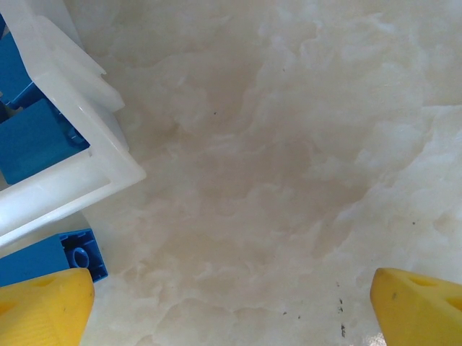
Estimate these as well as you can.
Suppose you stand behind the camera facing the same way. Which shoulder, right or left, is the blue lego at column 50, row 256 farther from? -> right
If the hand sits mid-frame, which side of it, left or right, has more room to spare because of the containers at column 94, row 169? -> right
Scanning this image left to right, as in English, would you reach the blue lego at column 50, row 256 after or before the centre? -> before
